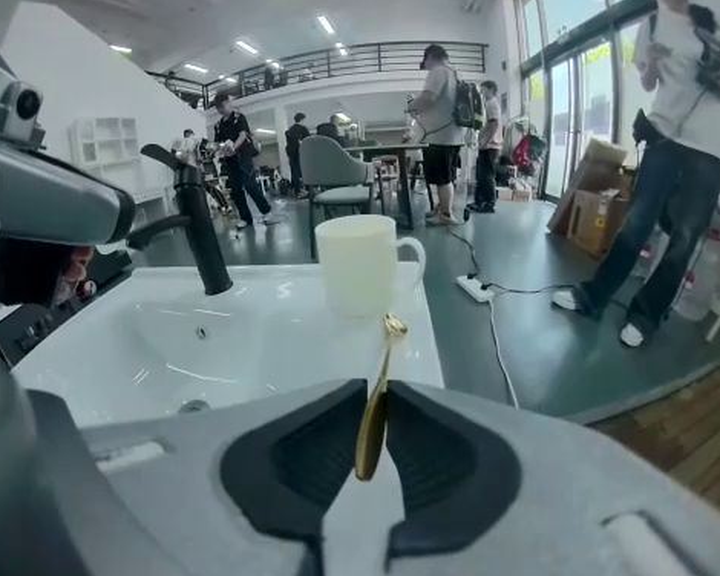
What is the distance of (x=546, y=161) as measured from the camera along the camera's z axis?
2822 millimetres

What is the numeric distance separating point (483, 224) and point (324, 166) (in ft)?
5.65

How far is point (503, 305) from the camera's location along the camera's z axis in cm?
96.8

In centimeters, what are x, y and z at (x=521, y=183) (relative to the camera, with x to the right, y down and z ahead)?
(279.6, -179.3, 320.0)

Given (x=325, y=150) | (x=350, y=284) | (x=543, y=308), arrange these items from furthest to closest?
(x=325, y=150) > (x=543, y=308) > (x=350, y=284)

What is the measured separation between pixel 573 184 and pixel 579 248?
58.0cm

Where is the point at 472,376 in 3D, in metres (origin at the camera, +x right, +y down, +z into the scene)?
(0.360, 0.293, 0.683)

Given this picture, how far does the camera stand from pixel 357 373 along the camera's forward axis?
0.20 m

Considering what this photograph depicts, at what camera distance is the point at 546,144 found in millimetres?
2576

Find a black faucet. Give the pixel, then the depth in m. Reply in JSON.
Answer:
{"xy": [199, 230], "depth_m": 0.275}

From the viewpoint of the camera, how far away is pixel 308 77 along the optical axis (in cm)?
430.6

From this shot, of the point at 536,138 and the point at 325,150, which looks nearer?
the point at 325,150

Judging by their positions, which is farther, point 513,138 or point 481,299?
point 513,138

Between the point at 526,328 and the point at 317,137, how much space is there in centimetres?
135.1

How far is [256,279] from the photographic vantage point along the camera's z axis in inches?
13.45

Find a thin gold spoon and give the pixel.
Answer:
(373,414)

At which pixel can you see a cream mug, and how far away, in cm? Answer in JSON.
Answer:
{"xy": [359, 265], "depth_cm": 20.3}

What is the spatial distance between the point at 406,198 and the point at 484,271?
973 mm

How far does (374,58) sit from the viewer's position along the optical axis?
12.948 feet

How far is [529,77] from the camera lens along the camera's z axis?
2623mm

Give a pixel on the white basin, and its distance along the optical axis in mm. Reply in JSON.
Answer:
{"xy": [238, 331], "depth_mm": 280}
